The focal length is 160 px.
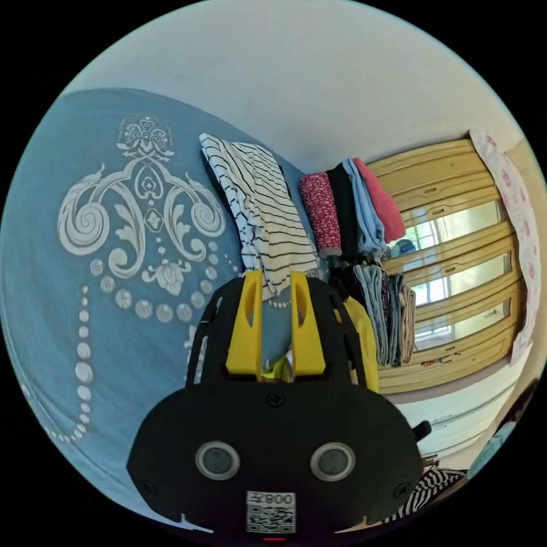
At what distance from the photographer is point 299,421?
1.57 inches

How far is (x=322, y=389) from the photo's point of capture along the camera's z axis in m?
0.049

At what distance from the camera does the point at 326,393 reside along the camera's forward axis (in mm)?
48

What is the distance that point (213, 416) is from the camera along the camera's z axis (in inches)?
1.57

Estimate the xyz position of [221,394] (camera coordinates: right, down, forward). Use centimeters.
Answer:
(-1.9, 4.2, 4.7)

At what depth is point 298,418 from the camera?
0.041m

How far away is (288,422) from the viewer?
0.130 ft

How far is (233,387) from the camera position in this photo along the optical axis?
1.95 inches

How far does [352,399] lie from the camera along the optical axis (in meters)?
0.045

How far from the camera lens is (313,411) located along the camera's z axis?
43 millimetres
